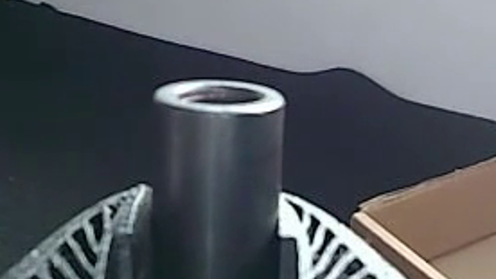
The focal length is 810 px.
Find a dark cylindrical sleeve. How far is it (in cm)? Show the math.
Position in the image: (218, 139)
Edges: (151, 211), (277, 220)
Size in pixels = √((277 - 151)² + (220 - 211)²) = 126 px
Physical size ≈ 1.9 cm
Distance = focal length × physical size / size in pixels = 810 × 1.9 / 126 = 12.2 cm
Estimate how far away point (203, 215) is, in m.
0.117
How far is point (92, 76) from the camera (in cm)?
60.7
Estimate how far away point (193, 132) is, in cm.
11.5
